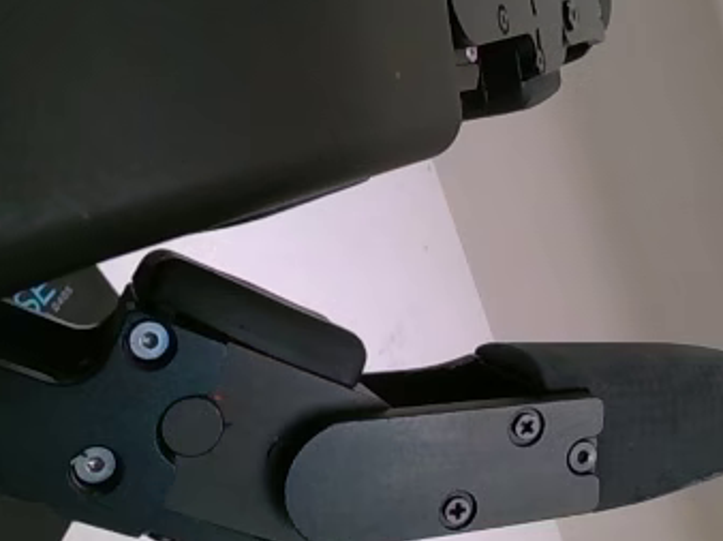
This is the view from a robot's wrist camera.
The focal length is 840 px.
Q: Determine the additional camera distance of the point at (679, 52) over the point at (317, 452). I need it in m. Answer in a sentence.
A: The point at (679, 52) is more remote from the camera than the point at (317, 452) by 0.416m.
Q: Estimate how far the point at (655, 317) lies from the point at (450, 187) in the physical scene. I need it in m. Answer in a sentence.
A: The distance from the point at (450, 187) to the point at (655, 317) is 0.155m.
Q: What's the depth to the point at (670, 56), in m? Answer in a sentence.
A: The point at (670, 56) sits 0.493m from the camera.
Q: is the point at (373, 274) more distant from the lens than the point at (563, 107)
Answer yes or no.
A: no
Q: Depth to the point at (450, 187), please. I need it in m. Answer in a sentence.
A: In camera coordinates, the point at (450, 187) has a depth of 0.548m.
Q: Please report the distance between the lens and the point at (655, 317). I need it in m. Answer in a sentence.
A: In camera coordinates, the point at (655, 317) has a depth of 0.527m.
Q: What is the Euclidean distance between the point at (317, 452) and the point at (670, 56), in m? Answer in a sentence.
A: From the point at (317, 452) to the point at (670, 56) it is 0.478m.
